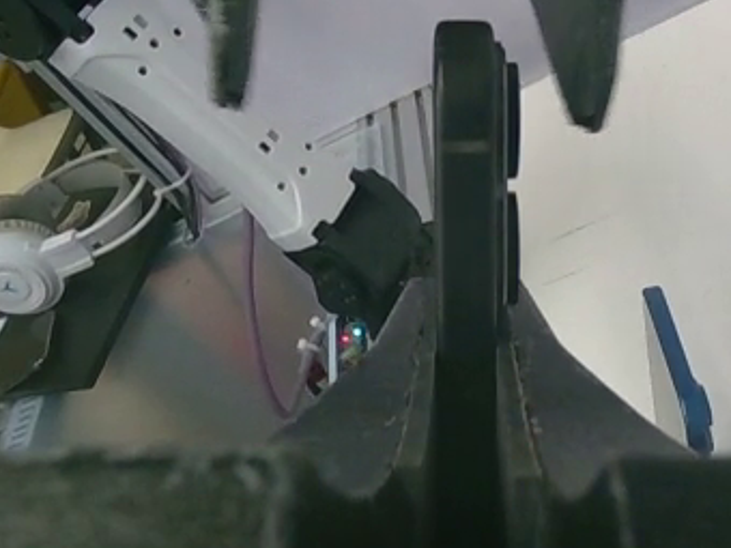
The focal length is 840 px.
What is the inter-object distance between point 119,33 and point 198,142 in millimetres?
80

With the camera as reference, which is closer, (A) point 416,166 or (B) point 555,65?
(B) point 555,65

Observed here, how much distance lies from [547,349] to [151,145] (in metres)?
0.84

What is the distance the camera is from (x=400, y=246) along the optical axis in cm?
59.1

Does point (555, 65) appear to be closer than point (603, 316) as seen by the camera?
Yes

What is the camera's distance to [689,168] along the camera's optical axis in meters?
0.63

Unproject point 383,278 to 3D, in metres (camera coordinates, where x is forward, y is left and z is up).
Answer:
(0.584, -0.014, -0.002)

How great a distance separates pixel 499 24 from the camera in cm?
83.6

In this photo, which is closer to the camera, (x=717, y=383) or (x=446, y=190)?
(x=446, y=190)

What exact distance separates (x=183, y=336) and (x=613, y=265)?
0.43 meters

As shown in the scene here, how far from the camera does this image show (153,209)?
922 millimetres

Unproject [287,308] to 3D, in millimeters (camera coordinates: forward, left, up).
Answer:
(785, 69, -29)

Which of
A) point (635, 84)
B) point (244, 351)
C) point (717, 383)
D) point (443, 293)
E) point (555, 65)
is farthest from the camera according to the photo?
point (244, 351)

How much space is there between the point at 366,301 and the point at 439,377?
19.68 inches

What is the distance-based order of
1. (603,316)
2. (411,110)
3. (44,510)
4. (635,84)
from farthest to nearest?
(411,110) > (635,84) > (603,316) > (44,510)

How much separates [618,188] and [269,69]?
0.40 meters

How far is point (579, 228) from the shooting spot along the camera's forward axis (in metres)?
0.65

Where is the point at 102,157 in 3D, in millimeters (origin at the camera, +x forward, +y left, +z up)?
(1005, 300, 137)

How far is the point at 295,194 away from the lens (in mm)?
555

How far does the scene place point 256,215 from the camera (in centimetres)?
57.0

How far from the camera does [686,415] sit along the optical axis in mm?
298

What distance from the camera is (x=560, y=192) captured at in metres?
0.69

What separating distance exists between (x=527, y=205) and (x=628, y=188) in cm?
8.9
